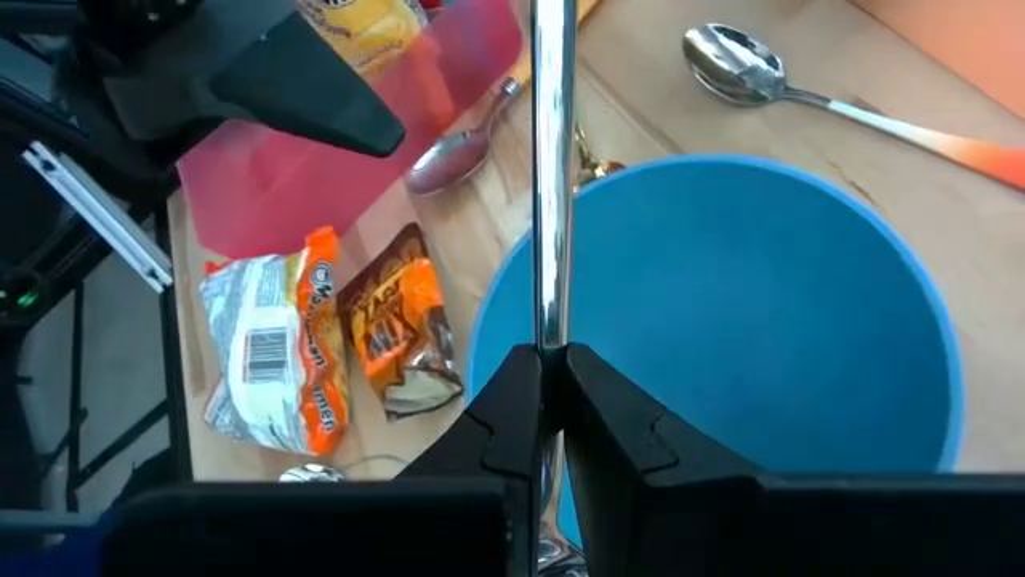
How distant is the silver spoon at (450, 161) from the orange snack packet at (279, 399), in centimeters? roughly 16.9 cm
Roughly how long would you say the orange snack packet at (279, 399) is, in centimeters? roughly 10.8 cm
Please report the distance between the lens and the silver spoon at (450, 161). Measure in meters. roughly 0.324 m
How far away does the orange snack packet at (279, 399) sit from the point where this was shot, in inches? roughly 11.0 in
